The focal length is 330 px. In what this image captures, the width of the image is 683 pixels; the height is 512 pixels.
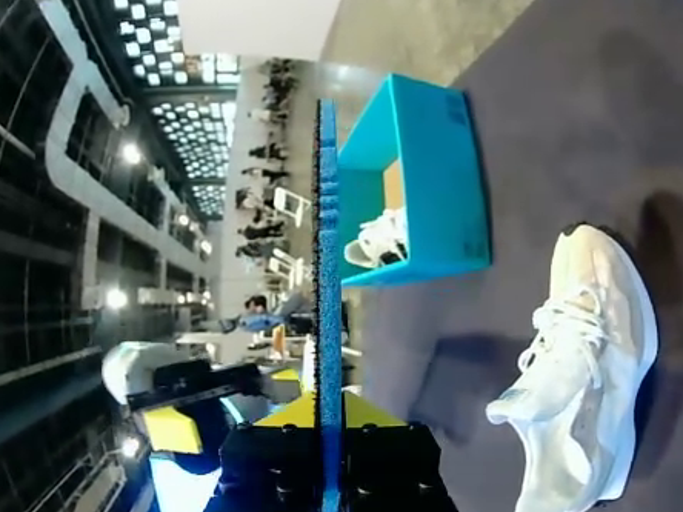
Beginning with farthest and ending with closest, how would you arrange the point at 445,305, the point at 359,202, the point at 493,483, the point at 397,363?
1. the point at 359,202
2. the point at 397,363
3. the point at 445,305
4. the point at 493,483

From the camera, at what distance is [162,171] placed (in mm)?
6724

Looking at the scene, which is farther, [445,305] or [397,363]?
[397,363]

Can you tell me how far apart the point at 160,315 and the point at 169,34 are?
6053mm

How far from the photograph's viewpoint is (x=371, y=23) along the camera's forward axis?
3.031m

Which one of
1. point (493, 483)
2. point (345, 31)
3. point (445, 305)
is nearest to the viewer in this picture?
point (493, 483)

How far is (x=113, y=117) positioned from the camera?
5.095 metres

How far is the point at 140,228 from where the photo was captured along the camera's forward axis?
6340mm

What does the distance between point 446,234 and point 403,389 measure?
414 mm

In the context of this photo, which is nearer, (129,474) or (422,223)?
(422,223)

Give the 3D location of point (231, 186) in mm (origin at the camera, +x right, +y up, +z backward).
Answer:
(-2392, 1537, -6697)

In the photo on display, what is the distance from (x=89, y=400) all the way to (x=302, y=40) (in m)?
7.753

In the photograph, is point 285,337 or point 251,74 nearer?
point 285,337

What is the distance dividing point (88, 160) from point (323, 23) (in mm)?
4953

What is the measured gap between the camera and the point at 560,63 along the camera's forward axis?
0.275 m

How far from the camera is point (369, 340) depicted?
89.1cm

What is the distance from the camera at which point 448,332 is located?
1.722 ft

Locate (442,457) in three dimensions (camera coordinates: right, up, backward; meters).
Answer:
(0.190, -0.369, -0.493)

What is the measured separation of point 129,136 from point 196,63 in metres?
2.187

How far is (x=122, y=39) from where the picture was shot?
13.769 feet

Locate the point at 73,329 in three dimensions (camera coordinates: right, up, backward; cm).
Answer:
(-478.3, -124.3, -419.2)

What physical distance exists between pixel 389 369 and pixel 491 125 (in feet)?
1.920

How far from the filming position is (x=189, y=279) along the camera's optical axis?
7.037m
